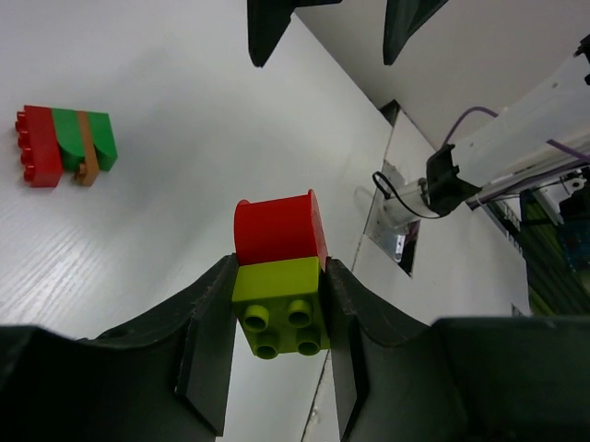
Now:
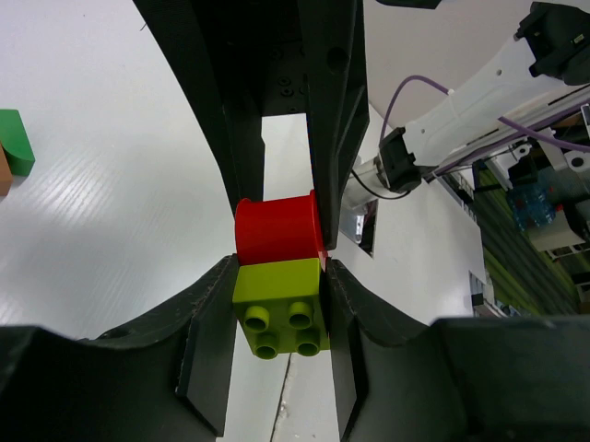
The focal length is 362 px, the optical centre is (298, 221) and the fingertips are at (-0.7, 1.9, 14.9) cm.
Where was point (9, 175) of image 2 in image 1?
[97, 168]
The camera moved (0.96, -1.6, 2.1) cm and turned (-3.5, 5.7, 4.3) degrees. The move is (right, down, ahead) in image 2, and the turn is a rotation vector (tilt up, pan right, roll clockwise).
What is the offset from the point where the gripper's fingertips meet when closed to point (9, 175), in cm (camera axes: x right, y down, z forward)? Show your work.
Match in image 1: (97, 168)
Lens distortion: small
Without the rotation = (97, 168) rotated by (3.5, -5.7, -4.3) degrees = (40, 159)
Parallax in x = 40 - 9 = 31 px
Pixels from centre = 40 - 298 = -258 px
Depth = (focal length * move right - pixels from centre * move ahead) / parallax = (362 * 0.96 - (-258) * 2.1) / 31 = (347.52 - (-541.8)) / 31 = 889.32 / 31 = 28.7 cm
Right of the camera ≈ -23.2 cm
Down from the camera ≈ -3.7 cm
Offset = (right, down, depth) - fingertips = (-23.2, -3.7, 28.7) - (-0.7, 1.9, 14.9) = (-22.5, -5.6, 13.8) cm
Between the fingers? no
